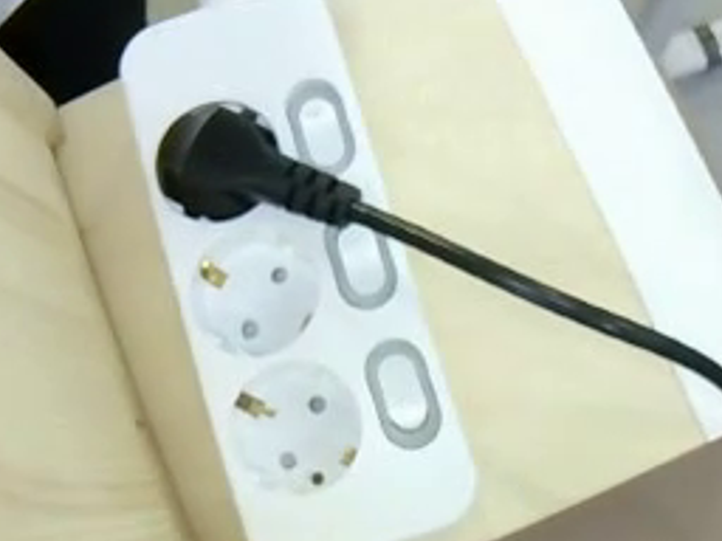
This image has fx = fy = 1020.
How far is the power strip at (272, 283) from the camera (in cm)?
30.4
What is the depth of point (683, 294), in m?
0.333
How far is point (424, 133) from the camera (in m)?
0.339
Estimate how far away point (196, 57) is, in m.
0.299
